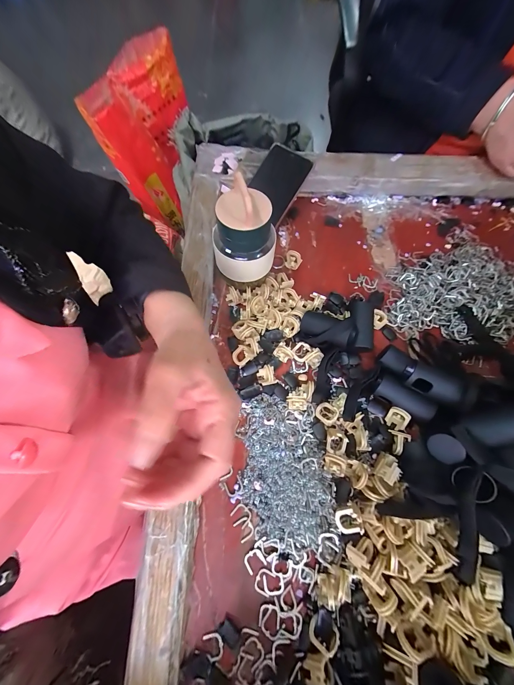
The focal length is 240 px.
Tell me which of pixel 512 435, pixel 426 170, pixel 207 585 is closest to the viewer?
pixel 512 435

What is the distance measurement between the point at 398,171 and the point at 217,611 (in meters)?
0.611

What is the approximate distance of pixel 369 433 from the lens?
0.925 feet

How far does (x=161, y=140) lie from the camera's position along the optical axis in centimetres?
81.8

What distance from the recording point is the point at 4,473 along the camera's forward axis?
0.435ft

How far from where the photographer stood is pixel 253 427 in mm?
282

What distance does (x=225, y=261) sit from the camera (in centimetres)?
29.5

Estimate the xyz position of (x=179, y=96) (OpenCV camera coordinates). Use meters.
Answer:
(-0.240, -0.756, 0.749)

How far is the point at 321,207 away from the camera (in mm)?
414

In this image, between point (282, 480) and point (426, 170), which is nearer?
point (282, 480)

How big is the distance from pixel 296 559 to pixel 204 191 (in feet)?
1.682

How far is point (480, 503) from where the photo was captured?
21.8 cm

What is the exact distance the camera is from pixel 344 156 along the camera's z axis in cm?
40.5

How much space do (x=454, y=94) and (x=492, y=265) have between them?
27.2 centimetres

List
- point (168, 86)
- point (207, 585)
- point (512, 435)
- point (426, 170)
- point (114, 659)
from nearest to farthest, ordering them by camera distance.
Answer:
point (512, 435), point (207, 585), point (114, 659), point (426, 170), point (168, 86)

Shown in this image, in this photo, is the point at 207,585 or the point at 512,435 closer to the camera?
the point at 512,435

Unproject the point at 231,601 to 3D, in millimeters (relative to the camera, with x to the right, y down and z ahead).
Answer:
(-24, 243, 229)

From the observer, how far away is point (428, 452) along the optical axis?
247 mm

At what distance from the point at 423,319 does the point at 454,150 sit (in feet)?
1.186

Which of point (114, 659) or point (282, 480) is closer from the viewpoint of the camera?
point (282, 480)

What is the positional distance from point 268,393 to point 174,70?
1.021 m

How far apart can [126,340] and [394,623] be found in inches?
12.82

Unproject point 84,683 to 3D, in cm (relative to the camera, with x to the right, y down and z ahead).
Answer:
(-20.2, 39.9, 28.5)
